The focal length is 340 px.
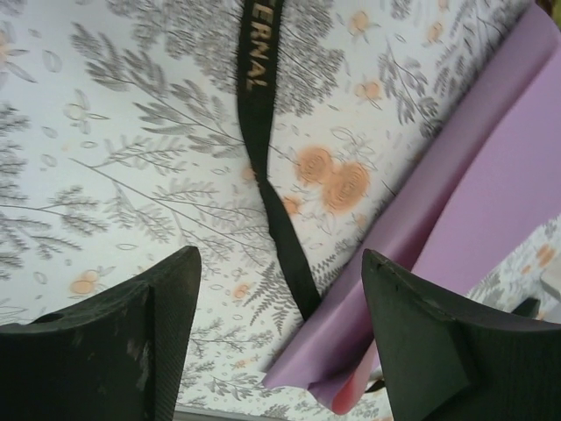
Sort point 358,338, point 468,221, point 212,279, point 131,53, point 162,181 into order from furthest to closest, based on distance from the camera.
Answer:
point 358,338
point 468,221
point 212,279
point 162,181
point 131,53

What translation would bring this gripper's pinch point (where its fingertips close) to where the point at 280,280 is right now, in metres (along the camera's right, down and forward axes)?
(0.002, 0.042, 0.154)

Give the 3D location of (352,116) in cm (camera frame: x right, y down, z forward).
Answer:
(5.5, -6.9, 25.1)

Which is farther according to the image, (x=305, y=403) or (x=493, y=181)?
(x=305, y=403)

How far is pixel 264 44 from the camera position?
19.7 cm

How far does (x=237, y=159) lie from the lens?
0.226 m

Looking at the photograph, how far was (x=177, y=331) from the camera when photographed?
11.8 centimetres

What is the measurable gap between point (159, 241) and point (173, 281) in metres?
0.125

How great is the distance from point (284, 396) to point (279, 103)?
34.3 cm

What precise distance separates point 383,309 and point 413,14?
0.212m

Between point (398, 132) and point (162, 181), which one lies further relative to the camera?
point (398, 132)

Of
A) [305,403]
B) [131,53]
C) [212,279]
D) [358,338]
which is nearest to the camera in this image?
[131,53]

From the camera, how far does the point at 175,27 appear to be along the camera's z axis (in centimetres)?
17.4

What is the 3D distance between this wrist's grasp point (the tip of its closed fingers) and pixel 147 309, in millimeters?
68

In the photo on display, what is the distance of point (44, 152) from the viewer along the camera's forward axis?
17.5 centimetres

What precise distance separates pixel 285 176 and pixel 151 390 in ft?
0.583

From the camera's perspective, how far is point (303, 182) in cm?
26.1

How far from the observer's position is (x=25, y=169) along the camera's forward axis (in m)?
0.175

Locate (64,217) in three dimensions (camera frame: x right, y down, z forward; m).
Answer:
(-0.122, 0.003, 0.195)

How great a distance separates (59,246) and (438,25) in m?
0.294

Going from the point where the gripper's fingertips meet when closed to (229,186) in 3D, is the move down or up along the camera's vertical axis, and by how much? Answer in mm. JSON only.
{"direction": "up", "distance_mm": 36}

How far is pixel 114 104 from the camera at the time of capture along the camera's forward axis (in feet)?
0.587

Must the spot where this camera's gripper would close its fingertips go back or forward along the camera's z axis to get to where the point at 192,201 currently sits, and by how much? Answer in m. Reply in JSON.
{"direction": "forward", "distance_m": 0.078}

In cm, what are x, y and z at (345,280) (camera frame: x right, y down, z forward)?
(6.3, 6.4, 31.6)

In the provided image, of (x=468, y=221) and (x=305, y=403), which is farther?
(x=305, y=403)

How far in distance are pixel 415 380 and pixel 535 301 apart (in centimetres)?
70.2

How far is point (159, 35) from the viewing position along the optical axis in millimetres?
173
